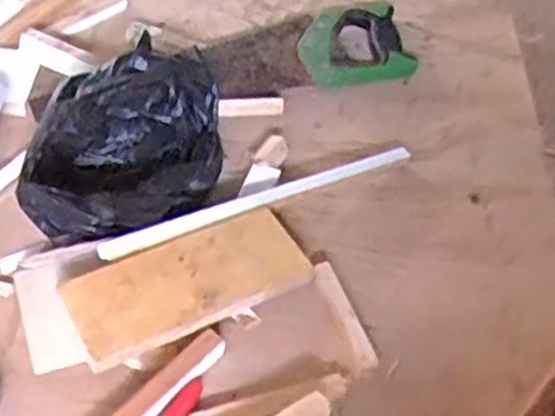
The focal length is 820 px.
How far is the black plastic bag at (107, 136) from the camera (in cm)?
75.0
